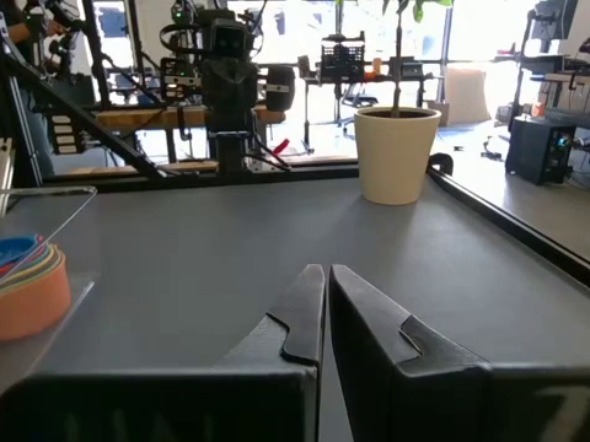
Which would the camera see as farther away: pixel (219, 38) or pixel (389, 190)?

Pixel (389, 190).

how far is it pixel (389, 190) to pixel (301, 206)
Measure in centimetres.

14.6 centimetres.

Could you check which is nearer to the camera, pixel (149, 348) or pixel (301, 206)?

Pixel (149, 348).

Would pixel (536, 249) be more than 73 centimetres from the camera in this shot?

No.

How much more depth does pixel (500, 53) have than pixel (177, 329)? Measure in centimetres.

345.2 centimetres.

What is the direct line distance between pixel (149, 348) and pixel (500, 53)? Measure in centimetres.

441.7 centimetres.

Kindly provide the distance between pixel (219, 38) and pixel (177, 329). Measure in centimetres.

40.1 centimetres.

